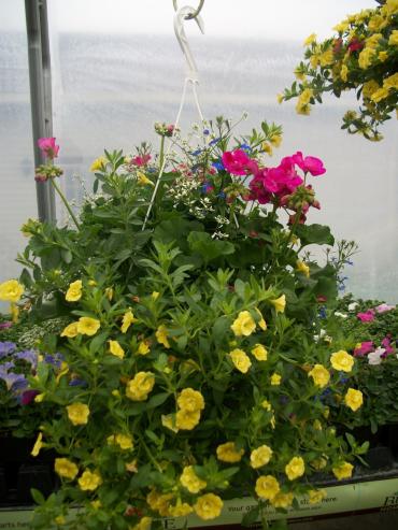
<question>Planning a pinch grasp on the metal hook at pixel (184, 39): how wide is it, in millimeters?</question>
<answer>approx. 36 mm</answer>
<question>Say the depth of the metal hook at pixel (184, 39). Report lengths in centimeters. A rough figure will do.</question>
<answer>approx. 119 cm</answer>
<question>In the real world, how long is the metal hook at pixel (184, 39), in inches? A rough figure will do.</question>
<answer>approx. 4 in</answer>
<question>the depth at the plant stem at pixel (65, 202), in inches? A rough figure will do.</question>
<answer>approx. 47 in</answer>
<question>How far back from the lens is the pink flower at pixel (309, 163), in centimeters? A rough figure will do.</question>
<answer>approx. 110 cm</answer>
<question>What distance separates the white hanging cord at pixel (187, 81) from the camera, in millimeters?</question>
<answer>approx. 1199 mm</answer>
